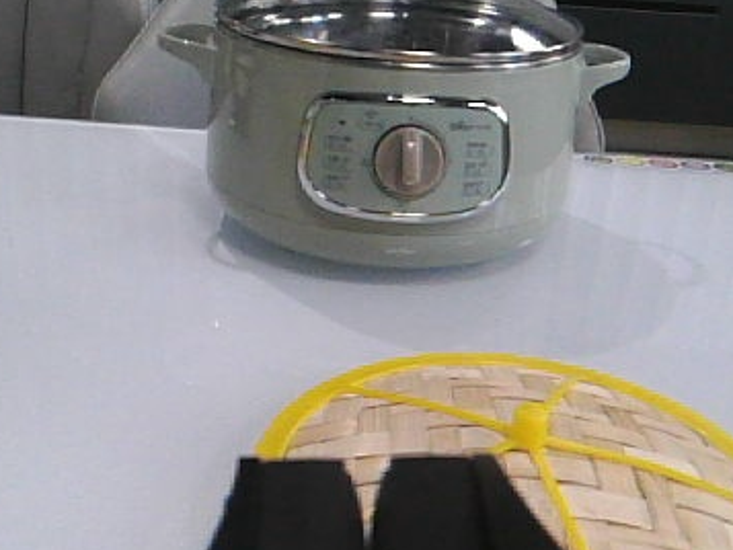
<question>How much further away from here is the spot at (62,364) than the spot at (235,542) in millimeters?</question>
<answer>Around 406 millimeters deeper.</answer>
<question>How much further away from here is the spot at (11,99) than the spot at (491,319) in millimeters?</question>
<answer>Around 922 millimeters deeper.</answer>
<question>How much further away from here is the spot at (198,89) than the spot at (354,218) in millimeters?</question>
<answer>Around 389 millimeters deeper.</answer>
<question>How far off is the spot at (409,310) from whoever took this picture in millimeters?</question>
<answer>Roughly 585 millimeters from the viewpoint.</answer>
